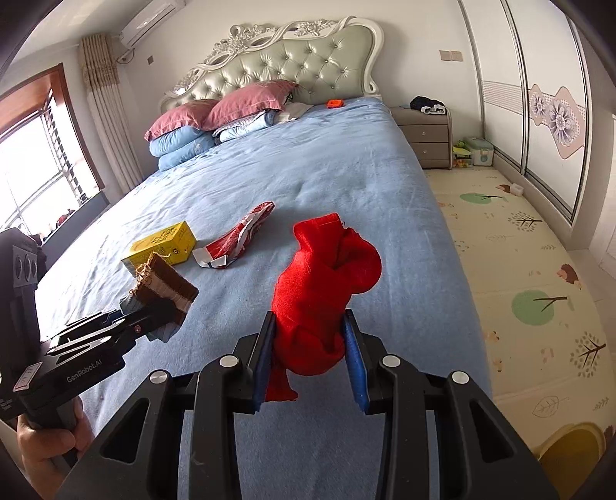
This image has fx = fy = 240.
What's the depth of the bunched red cloth seen at (x=323, y=280) in this frame? 113 mm
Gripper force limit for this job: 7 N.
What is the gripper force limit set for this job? 7 N
Give me the depth of the nightstand seen at (x=423, y=130). 1257 mm
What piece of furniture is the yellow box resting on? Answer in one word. Bed
From this vantage point, how far off is the surface at (x=382, y=157)? 403 mm
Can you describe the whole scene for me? This is a bedroom with a large bed covered in a blue sheet, with a tufted, ornately carved headboard and pink and blue pillows. A black gripper holds a bunched red cloth over the bed, while a second, hand-held gripper on the left holds a brown item near a yellow box and a red packet. A nightstand, a patterned floor mat and a white wardrobe are on the right, and a window with a curtain is on the left.
Okay, how far behind the surface at (x=291, y=257) does the surface at (x=240, y=140) sit? 945 mm
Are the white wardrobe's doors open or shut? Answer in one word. Shut
